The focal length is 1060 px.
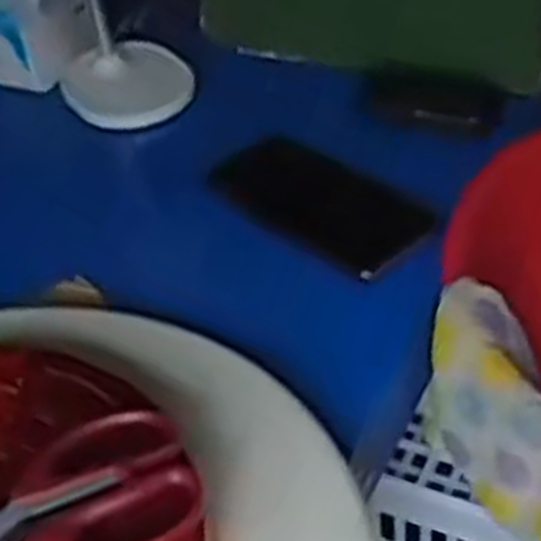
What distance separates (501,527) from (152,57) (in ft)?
1.603

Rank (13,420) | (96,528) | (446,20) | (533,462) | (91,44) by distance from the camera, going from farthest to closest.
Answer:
1. (91,44)
2. (446,20)
3. (533,462)
4. (13,420)
5. (96,528)

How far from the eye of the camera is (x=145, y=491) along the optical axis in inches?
18.54

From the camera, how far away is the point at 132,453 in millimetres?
495

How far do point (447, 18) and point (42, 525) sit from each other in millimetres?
485

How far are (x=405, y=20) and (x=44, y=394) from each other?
0.421 meters

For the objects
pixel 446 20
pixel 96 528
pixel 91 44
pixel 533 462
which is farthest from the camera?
pixel 91 44

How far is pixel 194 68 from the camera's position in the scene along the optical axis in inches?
35.31

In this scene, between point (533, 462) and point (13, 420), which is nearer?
point (13, 420)

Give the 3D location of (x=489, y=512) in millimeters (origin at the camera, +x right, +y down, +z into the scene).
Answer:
(137, 151, 655)

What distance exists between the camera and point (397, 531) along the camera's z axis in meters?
0.719

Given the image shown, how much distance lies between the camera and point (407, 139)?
2.560ft

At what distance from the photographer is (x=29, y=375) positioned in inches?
21.40

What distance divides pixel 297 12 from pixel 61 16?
19.1 centimetres

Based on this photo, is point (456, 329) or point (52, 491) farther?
point (456, 329)

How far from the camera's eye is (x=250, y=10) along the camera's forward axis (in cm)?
88.3

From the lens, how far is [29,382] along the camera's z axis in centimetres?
54.0

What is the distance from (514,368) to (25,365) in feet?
0.878

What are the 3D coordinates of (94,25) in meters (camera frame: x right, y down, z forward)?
(-0.144, -0.201, 0.873)

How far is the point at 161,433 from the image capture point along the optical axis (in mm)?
500

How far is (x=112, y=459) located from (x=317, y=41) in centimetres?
47.4

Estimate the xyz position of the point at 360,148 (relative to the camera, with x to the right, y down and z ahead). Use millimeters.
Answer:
(69, -93, 806)
